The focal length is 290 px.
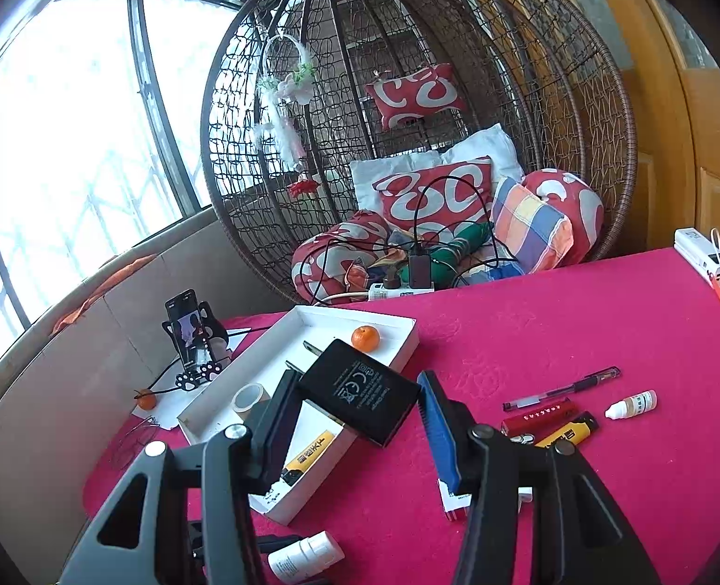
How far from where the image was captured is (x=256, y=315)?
0.638 meters

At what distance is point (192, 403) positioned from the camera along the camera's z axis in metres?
0.367

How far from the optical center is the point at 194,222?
2.375 feet

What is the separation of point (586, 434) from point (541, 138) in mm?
816

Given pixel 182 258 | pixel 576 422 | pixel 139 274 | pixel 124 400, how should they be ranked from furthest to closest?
1. pixel 182 258
2. pixel 139 274
3. pixel 124 400
4. pixel 576 422

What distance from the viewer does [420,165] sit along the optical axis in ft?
2.999

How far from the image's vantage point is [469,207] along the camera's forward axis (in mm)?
773

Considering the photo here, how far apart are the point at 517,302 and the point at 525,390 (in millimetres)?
164

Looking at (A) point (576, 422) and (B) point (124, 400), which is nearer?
(A) point (576, 422)

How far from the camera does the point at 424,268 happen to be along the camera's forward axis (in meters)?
0.507

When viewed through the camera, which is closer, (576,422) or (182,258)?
(576,422)

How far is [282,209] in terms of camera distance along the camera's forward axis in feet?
2.614

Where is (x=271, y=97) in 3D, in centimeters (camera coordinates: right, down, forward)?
(-22.6, -50.2, 58.9)

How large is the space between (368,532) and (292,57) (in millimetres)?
1056

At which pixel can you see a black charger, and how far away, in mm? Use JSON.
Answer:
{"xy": [357, 397], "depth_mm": 107}

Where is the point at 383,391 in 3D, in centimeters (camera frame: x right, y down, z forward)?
(0.9, 3.9, 10.7)

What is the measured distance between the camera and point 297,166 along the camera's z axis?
0.705 meters

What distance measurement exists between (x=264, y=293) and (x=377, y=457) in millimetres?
760
